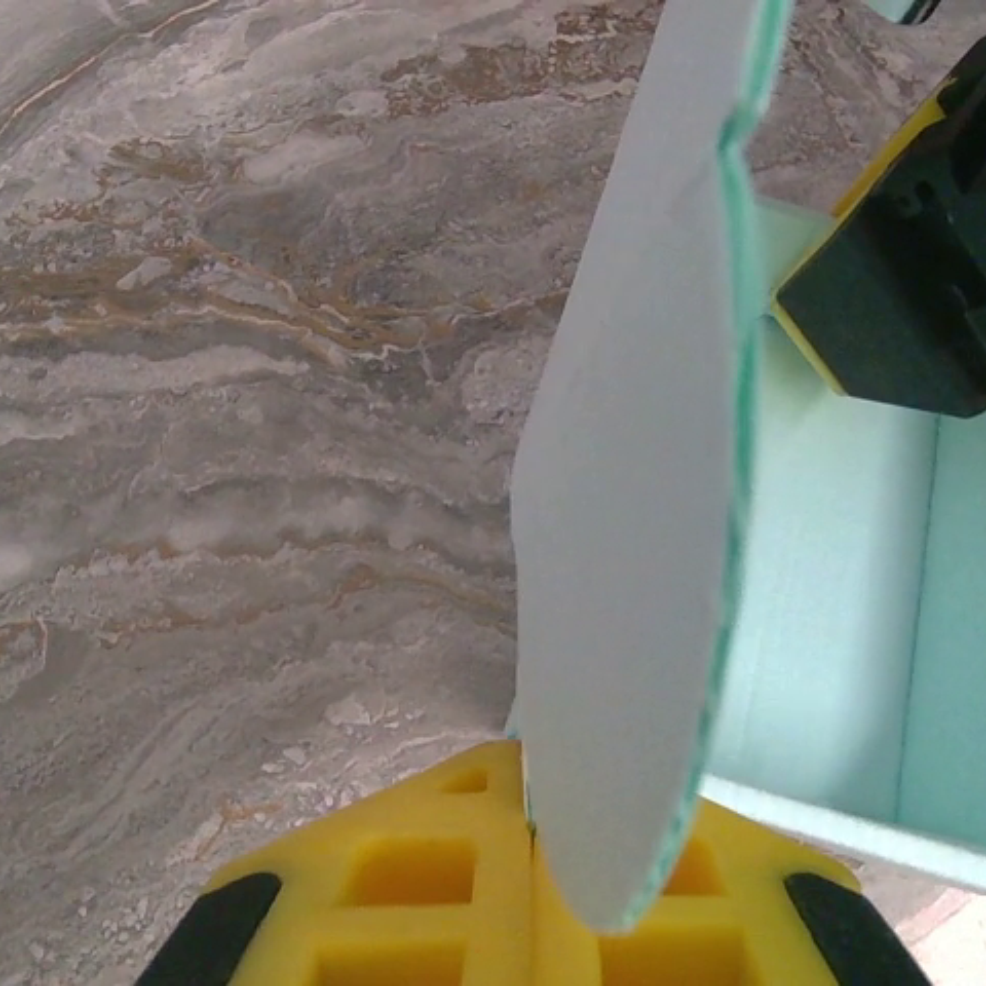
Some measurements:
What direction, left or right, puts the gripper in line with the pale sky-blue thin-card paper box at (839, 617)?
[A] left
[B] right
[B]
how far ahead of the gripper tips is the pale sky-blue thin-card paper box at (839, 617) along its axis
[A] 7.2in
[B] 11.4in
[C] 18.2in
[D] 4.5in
[D]
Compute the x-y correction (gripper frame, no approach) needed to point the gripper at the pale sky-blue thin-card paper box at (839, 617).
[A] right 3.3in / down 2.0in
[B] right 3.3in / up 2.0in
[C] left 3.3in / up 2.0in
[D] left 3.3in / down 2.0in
[A]
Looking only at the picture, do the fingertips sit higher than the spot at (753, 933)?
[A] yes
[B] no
[A]
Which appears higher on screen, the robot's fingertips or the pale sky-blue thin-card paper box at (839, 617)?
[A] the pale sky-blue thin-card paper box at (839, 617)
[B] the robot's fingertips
[A]
